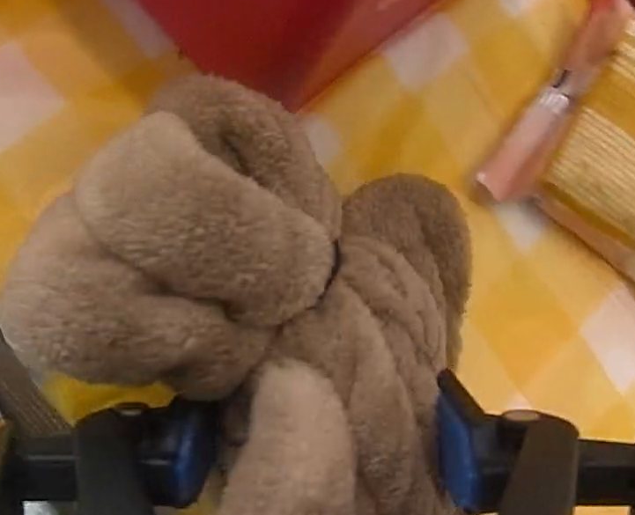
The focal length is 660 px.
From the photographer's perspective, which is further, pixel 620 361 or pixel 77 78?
pixel 620 361

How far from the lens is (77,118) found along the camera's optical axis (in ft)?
0.580

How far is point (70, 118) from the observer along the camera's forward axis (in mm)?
176

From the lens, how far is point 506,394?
0.193 m

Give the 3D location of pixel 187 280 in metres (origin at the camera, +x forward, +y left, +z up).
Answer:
(0.096, 0.019, -0.003)

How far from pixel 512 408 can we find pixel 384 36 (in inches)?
4.61

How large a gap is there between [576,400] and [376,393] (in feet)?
0.389

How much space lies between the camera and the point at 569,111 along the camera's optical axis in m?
0.190

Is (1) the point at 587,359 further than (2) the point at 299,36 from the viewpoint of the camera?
Yes

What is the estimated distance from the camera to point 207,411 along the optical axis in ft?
0.364

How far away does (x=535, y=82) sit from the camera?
206 mm

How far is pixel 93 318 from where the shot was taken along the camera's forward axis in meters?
0.087

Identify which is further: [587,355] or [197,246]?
[587,355]

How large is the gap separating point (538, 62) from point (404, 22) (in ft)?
0.176

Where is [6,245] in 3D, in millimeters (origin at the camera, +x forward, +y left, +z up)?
(170, 87, 3)

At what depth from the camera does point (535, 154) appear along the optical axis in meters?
0.191

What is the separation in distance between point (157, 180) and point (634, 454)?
8.0 centimetres

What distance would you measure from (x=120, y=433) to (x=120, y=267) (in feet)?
0.081

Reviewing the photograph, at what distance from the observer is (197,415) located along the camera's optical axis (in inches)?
4.21

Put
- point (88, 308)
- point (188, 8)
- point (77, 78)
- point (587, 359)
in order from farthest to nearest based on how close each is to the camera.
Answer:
point (587, 359) > point (77, 78) > point (188, 8) > point (88, 308)

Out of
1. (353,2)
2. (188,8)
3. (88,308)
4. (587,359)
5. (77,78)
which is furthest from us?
(587,359)

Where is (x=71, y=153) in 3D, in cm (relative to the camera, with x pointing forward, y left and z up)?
(17.5, 6.9, 2.9)

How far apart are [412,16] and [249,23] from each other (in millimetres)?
66
